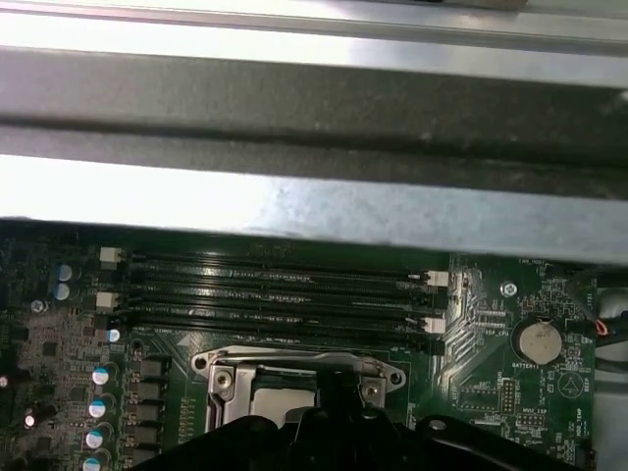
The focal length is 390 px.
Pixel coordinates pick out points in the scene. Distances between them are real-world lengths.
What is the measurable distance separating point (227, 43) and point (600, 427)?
287mm

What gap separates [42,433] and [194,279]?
104 mm

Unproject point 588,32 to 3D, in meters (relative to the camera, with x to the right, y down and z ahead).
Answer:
(0.158, -0.118, 0.219)

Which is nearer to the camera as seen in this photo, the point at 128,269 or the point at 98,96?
the point at 98,96

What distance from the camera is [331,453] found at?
0.091m

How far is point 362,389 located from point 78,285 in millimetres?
146

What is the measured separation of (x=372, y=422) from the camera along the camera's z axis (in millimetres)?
114

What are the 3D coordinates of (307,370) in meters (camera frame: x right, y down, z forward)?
(-0.002, 0.061, 0.182)

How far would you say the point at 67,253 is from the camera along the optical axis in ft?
0.624

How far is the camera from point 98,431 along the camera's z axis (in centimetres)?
17.9

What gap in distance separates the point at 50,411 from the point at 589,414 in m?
0.258

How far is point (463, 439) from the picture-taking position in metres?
0.104

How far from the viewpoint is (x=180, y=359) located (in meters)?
0.187

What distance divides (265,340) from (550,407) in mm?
141

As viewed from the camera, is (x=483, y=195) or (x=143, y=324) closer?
(x=483, y=195)

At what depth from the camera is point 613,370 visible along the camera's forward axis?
0.656 ft

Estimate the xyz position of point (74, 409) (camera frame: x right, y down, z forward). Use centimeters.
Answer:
(-11.5, 8.2, 18.6)

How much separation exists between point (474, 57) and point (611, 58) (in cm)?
7.9

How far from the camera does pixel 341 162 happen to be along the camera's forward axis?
0.041 metres

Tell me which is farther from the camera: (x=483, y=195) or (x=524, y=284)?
(x=524, y=284)

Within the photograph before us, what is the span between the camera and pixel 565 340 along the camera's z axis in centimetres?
18.7
